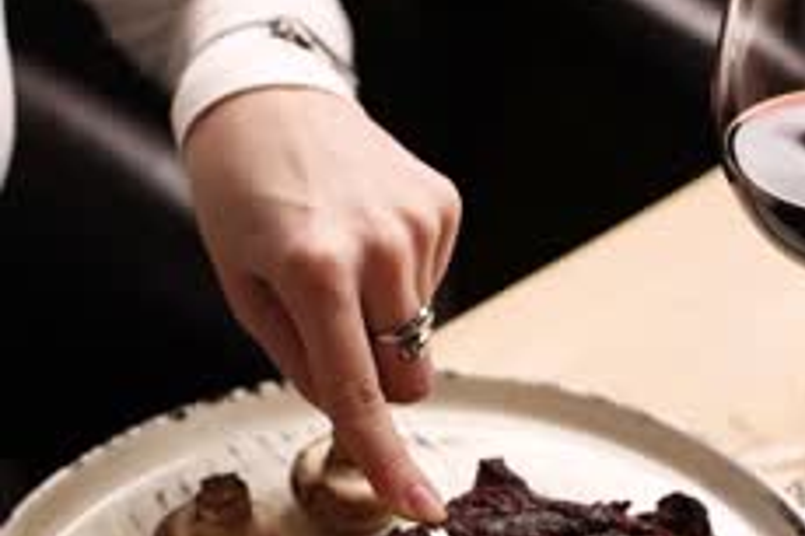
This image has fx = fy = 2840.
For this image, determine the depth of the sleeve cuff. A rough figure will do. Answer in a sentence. Relative to the camera, the sleeve cuff sits at a depth of 1.2 metres.
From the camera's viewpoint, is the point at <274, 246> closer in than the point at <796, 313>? yes
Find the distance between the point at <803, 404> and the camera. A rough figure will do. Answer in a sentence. The scene depth at the point at <803, 404> is 1.3 metres.
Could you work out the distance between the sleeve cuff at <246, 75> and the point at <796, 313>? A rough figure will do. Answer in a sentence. The sleeve cuff at <246, 75> and the point at <796, 313> are 0.3 metres apart.
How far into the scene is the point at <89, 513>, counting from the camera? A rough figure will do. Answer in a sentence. The camera sees the point at <89, 513> at a depth of 1.1 metres.
